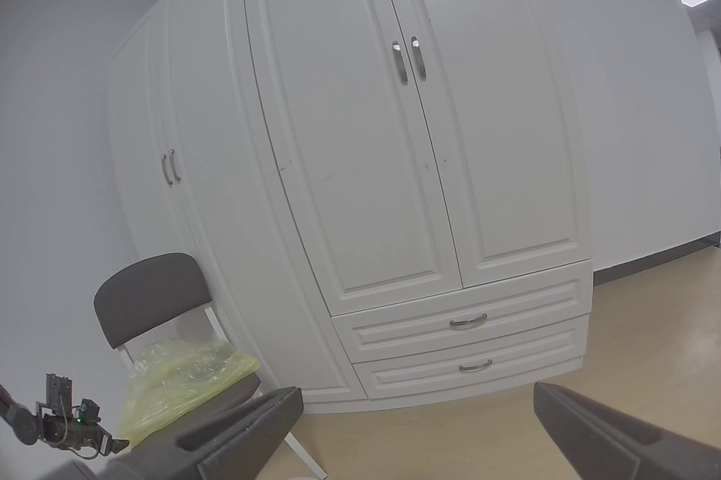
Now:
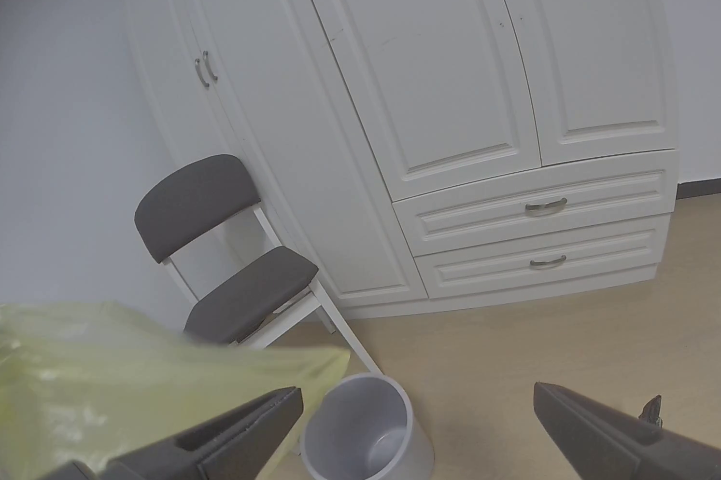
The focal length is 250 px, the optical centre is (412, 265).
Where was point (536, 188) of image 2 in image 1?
[458, 307]
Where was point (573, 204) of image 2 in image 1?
[494, 318]
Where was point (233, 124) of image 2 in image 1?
[191, 226]
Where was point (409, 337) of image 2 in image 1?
[350, 435]
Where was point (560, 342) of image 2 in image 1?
[490, 439]
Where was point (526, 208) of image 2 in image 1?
[451, 324]
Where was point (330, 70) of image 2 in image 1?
[278, 196]
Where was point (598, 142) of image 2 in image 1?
[513, 264]
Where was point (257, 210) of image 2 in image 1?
[207, 308]
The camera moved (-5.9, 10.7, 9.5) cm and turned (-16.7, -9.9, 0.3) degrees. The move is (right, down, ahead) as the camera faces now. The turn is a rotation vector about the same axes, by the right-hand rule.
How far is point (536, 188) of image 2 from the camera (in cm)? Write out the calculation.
Same point in image 1: (458, 307)
Lens distortion: too large to triangulate
Estimated depth ≈ 57.2 cm
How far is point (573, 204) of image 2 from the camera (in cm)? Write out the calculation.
Same point in image 1: (494, 318)
Lens distortion: too large to triangulate
Estimated depth ≈ 57.2 cm
